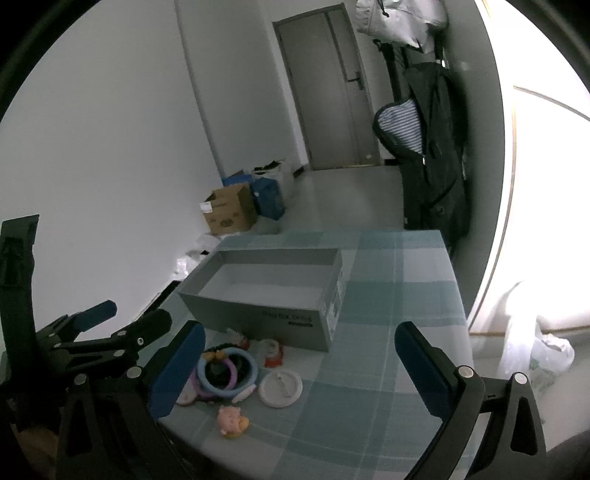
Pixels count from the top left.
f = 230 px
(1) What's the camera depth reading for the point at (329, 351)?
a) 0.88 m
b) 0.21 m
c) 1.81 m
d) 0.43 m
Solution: b
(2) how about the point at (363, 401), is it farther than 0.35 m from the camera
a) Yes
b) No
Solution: b
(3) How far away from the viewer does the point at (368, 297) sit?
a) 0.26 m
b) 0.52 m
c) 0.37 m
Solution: a
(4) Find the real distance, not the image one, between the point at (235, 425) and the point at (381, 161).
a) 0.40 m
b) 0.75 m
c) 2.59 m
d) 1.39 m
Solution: c
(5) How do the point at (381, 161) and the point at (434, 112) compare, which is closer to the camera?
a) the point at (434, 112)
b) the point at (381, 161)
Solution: a
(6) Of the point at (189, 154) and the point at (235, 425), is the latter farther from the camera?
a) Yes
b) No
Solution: b
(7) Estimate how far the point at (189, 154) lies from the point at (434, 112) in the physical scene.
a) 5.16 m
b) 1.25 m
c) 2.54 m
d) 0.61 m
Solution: b
